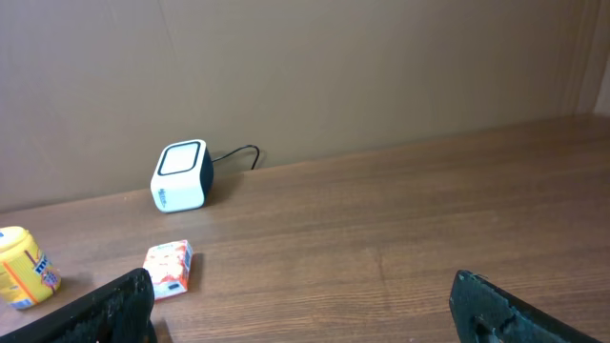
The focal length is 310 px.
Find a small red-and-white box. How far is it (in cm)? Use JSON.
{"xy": [170, 255], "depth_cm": 38.1}
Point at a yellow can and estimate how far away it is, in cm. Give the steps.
Location: (30, 279)
Edges: (30, 234), (30, 306)
Size in the image = 306 - 234 = 72 px
Physical size ≈ 8.9 cm
Distance = focal length · physical size / size in the image = 310 · 8.9 / 72 = 38.3 cm
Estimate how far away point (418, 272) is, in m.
0.325
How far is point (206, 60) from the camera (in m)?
0.566
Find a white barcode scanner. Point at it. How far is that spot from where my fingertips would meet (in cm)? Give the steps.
Where the fingertips would meet: at (301, 284), depth ≈ 9.5 cm
White barcode scanner: at (181, 182), depth ≈ 52.1 cm
Ahead = object depth - fingertip depth = 52.1 - 9.5 = 42.6 cm
Right of the fingertips ≈ -20.3 cm
Down from the fingertips ≈ -1.5 cm
Straight-line distance = √(ahead² + right² + down²) = √(42.6² + (-20.3)² + (-1.5)²) = 47.2 cm
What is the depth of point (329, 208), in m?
0.465
